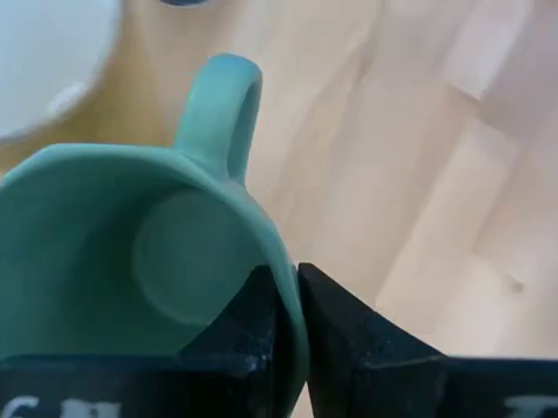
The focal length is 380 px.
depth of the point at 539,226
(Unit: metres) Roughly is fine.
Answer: About 0.31 m.
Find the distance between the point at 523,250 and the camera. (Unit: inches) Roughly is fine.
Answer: Roughly 12 in.
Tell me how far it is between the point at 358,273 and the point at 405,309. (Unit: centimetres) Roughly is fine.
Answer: Looks like 4 cm.
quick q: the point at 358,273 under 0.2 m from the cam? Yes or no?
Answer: no
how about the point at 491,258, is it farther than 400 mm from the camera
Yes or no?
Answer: no
